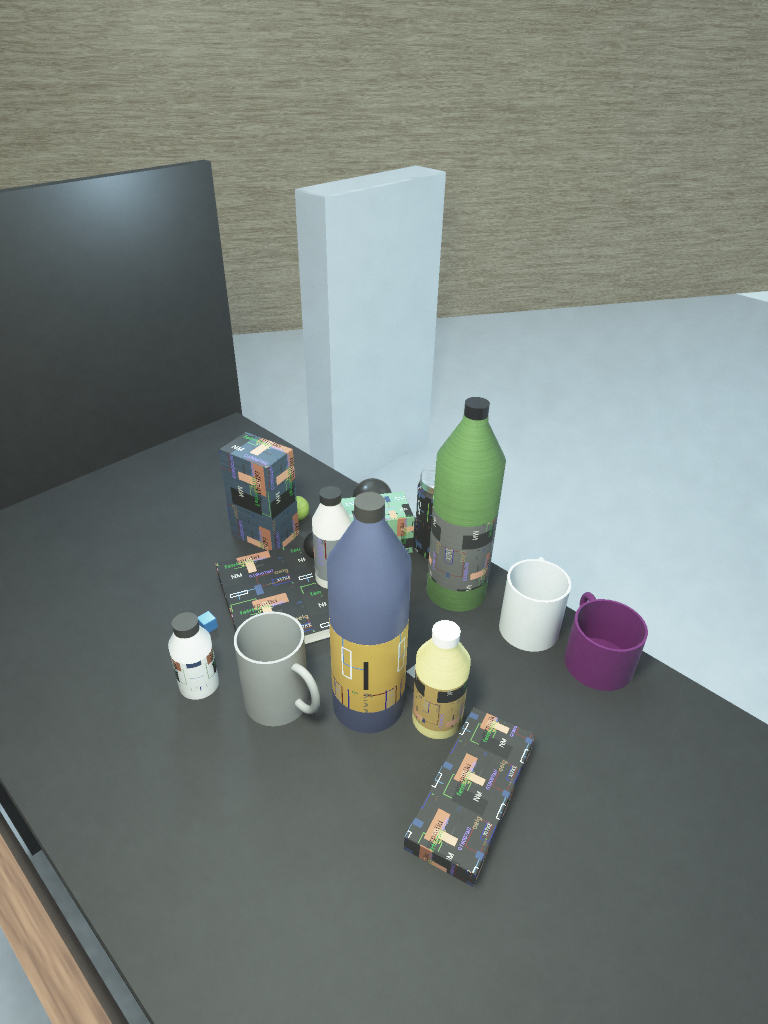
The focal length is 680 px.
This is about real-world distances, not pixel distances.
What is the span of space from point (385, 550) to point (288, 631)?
220mm

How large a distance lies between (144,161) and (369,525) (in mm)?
3384

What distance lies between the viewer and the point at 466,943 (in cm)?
62.9

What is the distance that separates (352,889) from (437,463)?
0.484m

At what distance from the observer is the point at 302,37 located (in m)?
3.180

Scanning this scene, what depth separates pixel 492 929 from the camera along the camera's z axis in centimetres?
63.8

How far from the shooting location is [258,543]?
1.068 meters

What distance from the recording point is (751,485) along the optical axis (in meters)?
2.799

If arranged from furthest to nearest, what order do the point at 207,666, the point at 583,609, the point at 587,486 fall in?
the point at 587,486 > the point at 583,609 > the point at 207,666

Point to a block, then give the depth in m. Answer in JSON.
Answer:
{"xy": [208, 621], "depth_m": 0.919}

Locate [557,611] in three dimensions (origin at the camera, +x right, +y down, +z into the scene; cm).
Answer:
(22.4, 12.8, 87.3)

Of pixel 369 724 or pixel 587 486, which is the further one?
pixel 587 486

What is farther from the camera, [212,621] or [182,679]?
[212,621]

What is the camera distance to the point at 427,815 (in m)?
0.699

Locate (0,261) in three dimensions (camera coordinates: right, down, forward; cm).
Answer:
(-55.3, -36.1, 97.6)

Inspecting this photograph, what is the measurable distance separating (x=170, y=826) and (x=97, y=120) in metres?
3.463

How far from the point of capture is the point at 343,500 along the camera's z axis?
1056mm

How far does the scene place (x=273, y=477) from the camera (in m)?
0.983
